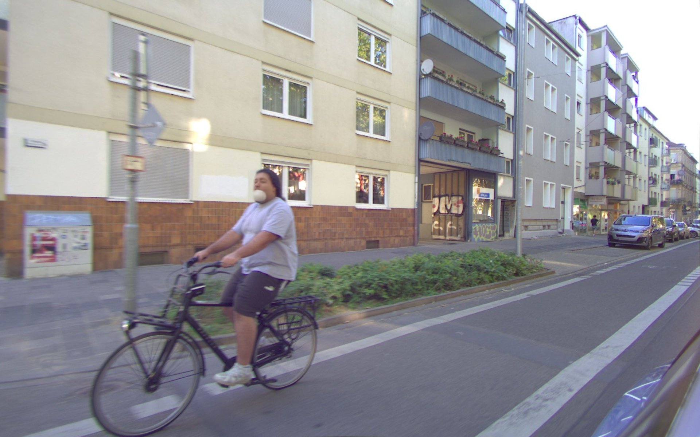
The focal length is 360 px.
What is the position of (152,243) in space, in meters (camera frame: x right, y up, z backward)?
(-4.92, -0.71, -9.25)

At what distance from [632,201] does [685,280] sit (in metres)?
42.5

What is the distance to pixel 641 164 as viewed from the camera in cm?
3928

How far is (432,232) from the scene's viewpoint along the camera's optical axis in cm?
2120

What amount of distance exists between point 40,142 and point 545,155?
27.2 meters

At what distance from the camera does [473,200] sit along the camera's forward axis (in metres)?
19.4

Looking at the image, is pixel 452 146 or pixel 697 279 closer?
pixel 697 279

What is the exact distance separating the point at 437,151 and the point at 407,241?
4.20 metres

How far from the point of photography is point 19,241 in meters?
7.57

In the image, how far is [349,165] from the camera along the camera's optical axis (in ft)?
44.7

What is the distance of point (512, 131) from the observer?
22.5 meters

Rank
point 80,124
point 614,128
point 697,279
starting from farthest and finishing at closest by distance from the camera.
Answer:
point 614,128 > point 697,279 > point 80,124

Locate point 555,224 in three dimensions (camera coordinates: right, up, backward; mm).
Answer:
(15718, -718, -27019)

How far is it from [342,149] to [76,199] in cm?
814

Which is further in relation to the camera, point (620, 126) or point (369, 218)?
point (620, 126)

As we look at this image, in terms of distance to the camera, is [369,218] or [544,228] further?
[544,228]

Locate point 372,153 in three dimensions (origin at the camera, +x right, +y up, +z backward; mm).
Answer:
(1066, 2355, -14417)

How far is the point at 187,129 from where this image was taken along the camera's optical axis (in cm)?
982

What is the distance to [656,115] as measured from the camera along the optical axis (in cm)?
5565

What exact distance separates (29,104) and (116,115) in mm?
1575

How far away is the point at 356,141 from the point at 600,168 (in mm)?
31803

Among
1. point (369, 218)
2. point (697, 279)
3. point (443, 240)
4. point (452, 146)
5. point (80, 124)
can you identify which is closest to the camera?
point (80, 124)

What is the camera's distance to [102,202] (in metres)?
8.53
